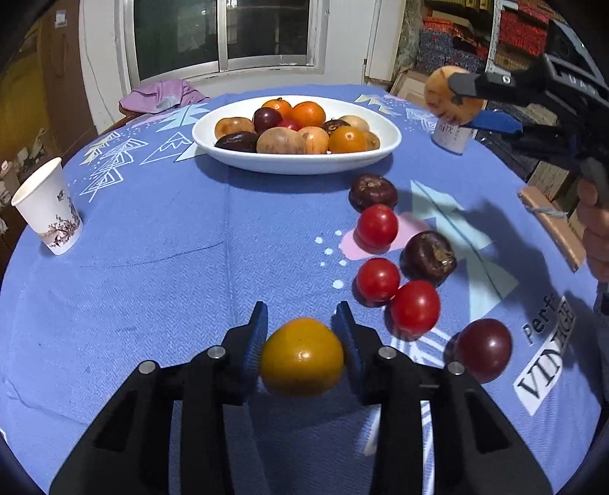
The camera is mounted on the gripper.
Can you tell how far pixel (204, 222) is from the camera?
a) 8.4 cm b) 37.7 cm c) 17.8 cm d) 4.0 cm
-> c
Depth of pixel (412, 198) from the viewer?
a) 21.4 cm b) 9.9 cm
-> a
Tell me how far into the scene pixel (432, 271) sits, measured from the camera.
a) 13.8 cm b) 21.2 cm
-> a
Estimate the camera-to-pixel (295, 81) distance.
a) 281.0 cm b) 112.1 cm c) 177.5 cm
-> b
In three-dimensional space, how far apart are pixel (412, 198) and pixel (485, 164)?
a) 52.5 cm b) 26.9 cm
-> b
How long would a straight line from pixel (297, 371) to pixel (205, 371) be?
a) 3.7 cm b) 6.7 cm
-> a
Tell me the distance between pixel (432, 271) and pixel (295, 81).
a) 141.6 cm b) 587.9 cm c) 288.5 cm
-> a
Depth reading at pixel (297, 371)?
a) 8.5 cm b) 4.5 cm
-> a
